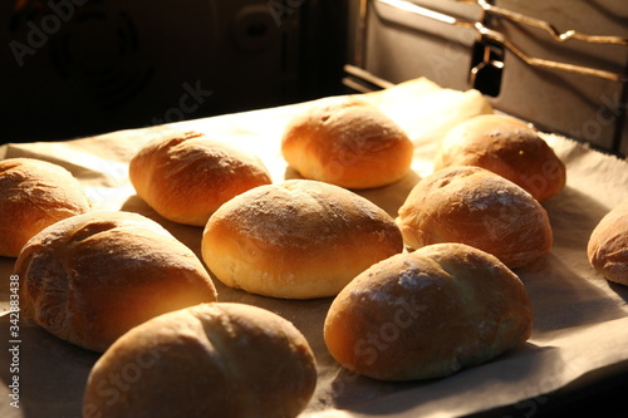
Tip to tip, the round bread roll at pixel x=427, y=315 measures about 95 mm.
